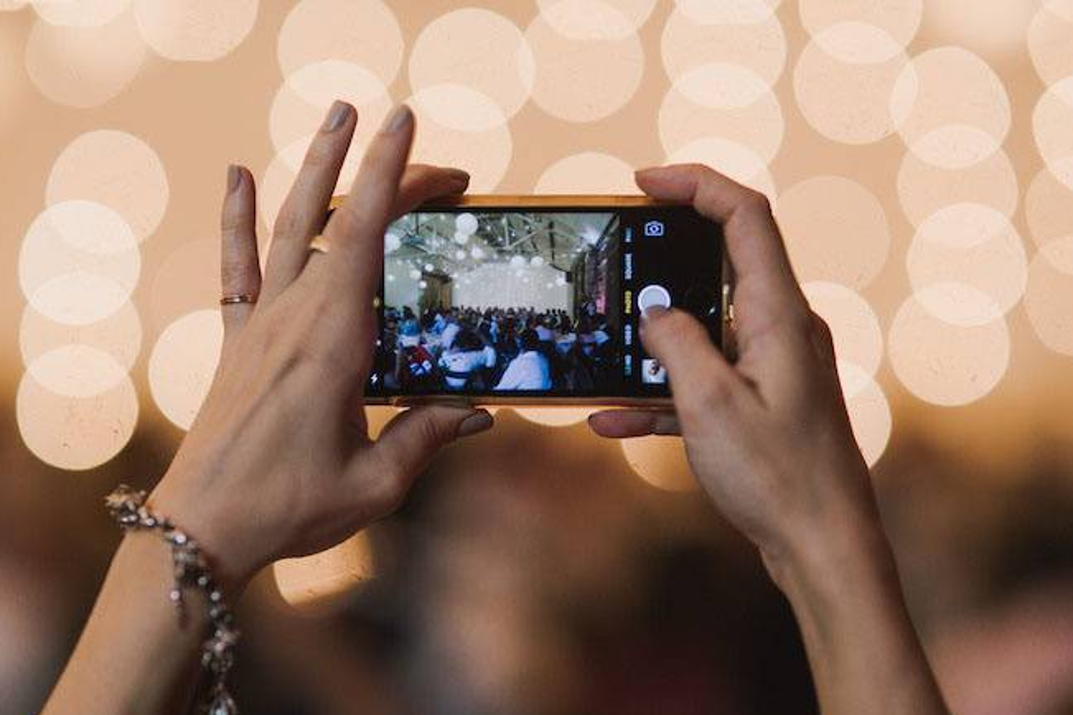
The width across the smartphone works out to 7.7 centimetres.
Lengthwise, the gold phone body comes in at around 14.2 centimetres.
The real-world length of the smartphone comes to approximately 13.0 centimetres.
